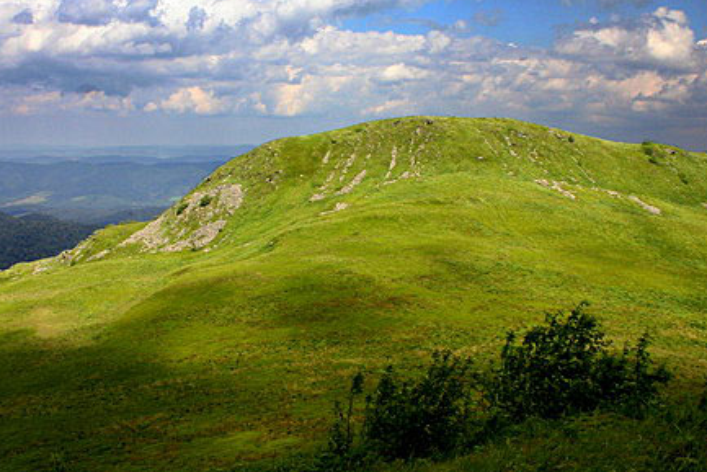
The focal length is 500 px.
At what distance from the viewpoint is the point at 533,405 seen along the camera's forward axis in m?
21.1

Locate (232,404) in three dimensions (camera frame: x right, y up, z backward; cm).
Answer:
(-796, -1097, -3176)

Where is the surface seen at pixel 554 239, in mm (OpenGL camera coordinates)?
(30097, -648, -80893)

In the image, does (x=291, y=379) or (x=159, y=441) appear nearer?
(x=159, y=441)

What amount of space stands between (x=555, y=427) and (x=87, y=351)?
44.1 meters

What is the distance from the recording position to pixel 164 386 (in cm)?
3629

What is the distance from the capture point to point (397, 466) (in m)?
16.8

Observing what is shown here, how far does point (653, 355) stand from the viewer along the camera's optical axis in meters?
38.9

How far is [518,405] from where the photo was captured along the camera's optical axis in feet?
70.2

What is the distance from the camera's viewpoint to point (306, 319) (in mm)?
47702

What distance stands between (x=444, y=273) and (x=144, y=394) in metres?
36.8

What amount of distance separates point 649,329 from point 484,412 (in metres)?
30.5

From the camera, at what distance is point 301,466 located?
19.9 m

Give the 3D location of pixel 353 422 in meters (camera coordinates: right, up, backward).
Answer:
(-0.16, -9.85, -26.61)

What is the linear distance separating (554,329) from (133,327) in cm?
4427

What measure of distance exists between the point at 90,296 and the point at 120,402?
148 feet

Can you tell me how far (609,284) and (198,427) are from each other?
51.5m

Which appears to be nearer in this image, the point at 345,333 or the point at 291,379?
the point at 291,379

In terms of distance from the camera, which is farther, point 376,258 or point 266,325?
point 376,258

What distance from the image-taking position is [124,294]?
73.0 metres

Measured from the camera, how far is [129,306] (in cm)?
6302

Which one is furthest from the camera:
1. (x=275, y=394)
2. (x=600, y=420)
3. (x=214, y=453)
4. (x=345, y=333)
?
(x=345, y=333)

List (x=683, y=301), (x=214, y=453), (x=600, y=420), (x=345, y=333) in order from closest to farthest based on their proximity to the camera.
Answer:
(x=600, y=420) < (x=214, y=453) < (x=345, y=333) < (x=683, y=301)
